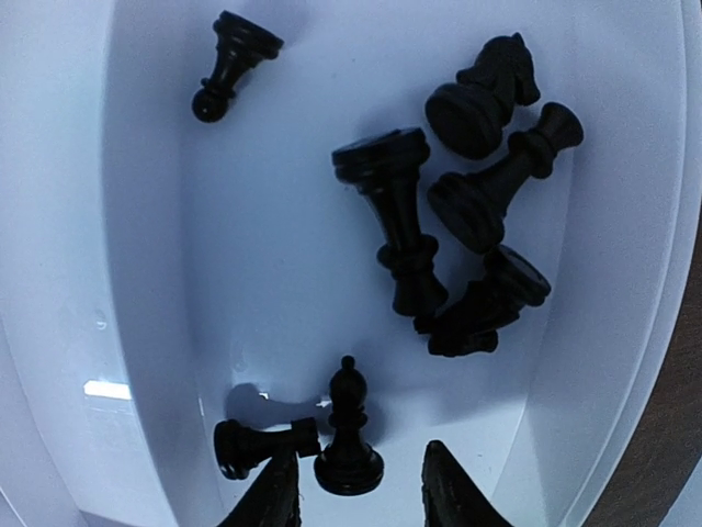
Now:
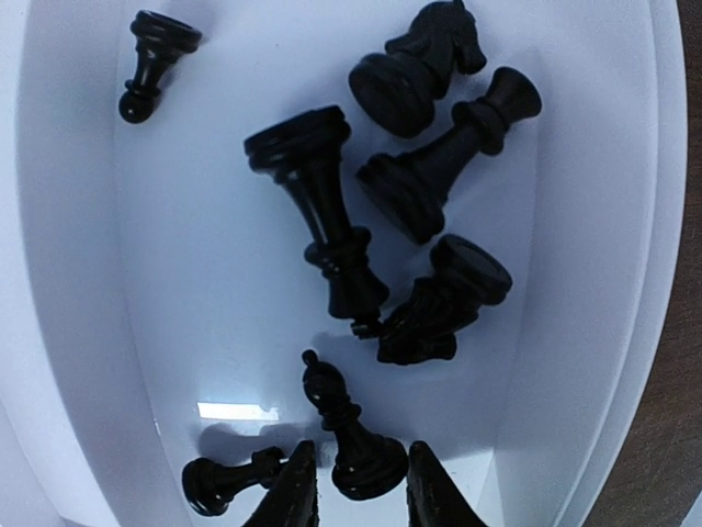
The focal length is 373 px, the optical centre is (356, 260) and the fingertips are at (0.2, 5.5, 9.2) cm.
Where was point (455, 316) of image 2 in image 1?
[501, 315]
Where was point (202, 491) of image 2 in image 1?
[237, 453]
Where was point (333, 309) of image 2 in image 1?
[398, 306]
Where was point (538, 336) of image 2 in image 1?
[565, 331]
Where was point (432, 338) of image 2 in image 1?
[479, 334]
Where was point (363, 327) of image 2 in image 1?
[422, 324]
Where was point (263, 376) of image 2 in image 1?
[315, 358]
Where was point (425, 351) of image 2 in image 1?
[471, 345]
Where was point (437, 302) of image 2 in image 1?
[487, 302]
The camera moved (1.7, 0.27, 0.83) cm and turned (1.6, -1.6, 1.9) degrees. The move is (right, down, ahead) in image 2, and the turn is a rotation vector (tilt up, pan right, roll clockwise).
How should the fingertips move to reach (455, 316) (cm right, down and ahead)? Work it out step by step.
Match in image 1: (501, 315)
Lens distortion: too large to triangulate
Depth: about 7.3 cm
Right of the camera = (x - centre x) * depth / focal length = (455 - 356) * 7.3 / 373 = 1.9 cm
Down from the camera = (y - centre y) * depth / focal length = (316 - 260) * 7.3 / 373 = 1.1 cm
From the fingertips = (right, down, depth) - fingertips = (1.9, 1.1, 7.3) - (0.2, 5.5, 9.2) = (1.7, -4.4, -1.9) cm
If I closed now, would that point be between the fingertips? no
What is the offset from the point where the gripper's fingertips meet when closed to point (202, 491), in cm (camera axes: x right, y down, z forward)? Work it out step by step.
Match in image 1: (237, 453)
Lens distortion: too large to triangulate
Depth: about 8.3 cm
Right of the camera: about -4.2 cm
Down from the camera: about 6.3 cm
From the fingertips = (right, down, depth) - fingertips = (-4.2, 6.3, 8.3) - (0.2, 5.5, 9.2) = (-4.4, 0.8, -0.9) cm
If I closed now, would that point be between the fingertips? maybe
